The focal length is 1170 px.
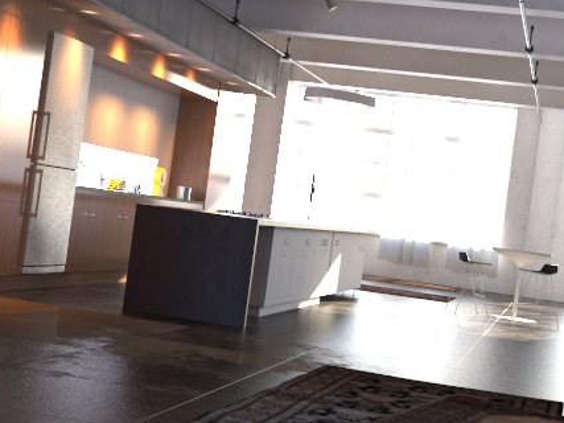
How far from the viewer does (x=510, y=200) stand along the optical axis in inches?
916

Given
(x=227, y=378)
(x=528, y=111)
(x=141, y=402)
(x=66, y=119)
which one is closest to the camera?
(x=141, y=402)

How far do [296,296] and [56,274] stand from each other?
2632 millimetres

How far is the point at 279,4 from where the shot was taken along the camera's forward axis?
1572 centimetres

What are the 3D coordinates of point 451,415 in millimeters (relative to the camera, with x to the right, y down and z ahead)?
(967, 1165, 6675)

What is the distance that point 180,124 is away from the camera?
53.4 feet

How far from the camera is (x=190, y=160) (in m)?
16.2

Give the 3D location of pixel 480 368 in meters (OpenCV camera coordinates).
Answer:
(1.62, 1.28, 9.53)

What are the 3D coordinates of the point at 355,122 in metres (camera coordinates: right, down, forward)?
(1.52, -1.83, 24.02)

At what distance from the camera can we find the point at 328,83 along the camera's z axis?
20177 mm

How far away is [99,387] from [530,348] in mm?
6694

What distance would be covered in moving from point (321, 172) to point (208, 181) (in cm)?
820

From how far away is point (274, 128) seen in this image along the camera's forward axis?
21508 mm

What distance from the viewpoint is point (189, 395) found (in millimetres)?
6360

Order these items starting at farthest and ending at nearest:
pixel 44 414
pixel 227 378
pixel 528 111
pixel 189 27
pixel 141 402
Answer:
pixel 528 111 > pixel 189 27 > pixel 227 378 > pixel 141 402 > pixel 44 414

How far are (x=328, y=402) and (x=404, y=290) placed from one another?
13.4 meters

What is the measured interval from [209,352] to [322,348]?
145cm

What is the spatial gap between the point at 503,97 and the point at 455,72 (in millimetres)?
2909

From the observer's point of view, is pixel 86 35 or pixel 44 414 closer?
pixel 44 414

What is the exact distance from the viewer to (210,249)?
10.4 meters

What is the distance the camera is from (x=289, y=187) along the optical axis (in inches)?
962

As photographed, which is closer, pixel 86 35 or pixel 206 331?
pixel 206 331

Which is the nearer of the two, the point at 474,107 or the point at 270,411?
the point at 270,411
